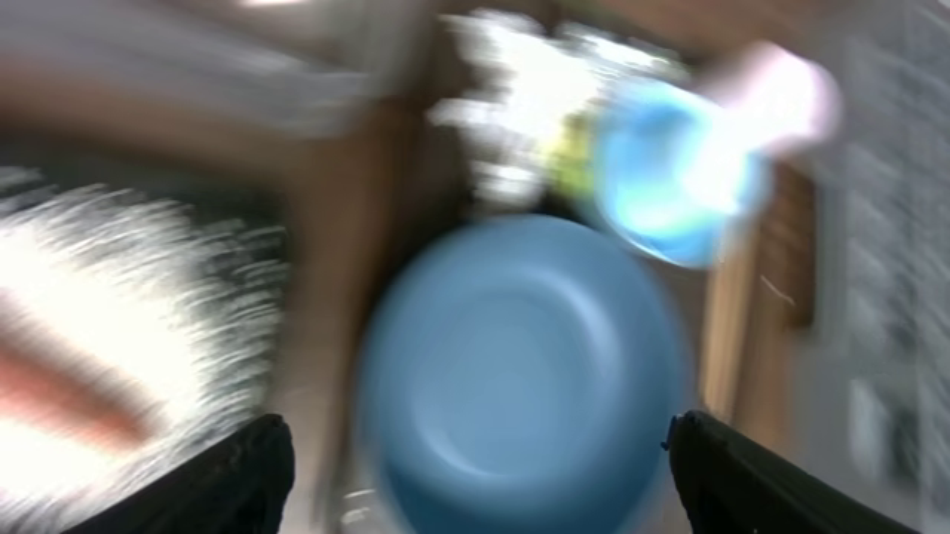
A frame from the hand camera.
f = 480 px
distance camera to the light-blue bowl near <526, 383>	12.3 in.
the light-blue bowl near <526, 383> side-to-side offset	1.2 in right.
